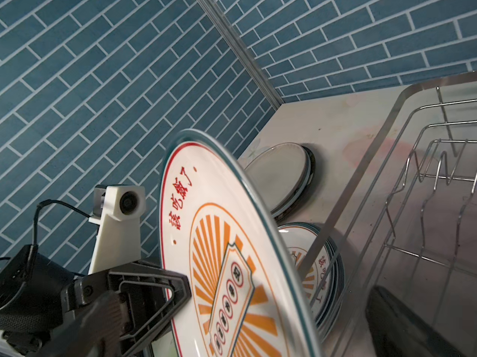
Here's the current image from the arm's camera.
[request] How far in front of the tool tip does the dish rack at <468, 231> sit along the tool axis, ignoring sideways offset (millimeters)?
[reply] 161 mm
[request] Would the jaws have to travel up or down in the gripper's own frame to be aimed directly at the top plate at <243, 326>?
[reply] down
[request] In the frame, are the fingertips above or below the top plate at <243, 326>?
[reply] above
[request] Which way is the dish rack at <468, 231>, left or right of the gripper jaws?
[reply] right
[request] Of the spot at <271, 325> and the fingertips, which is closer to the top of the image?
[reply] the fingertips
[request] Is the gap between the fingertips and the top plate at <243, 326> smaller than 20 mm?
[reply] no
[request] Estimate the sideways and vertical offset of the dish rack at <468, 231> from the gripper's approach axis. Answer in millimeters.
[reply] right by 266 mm, down by 116 mm
